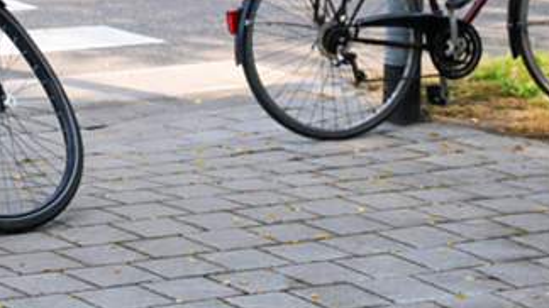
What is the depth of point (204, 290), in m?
7.879
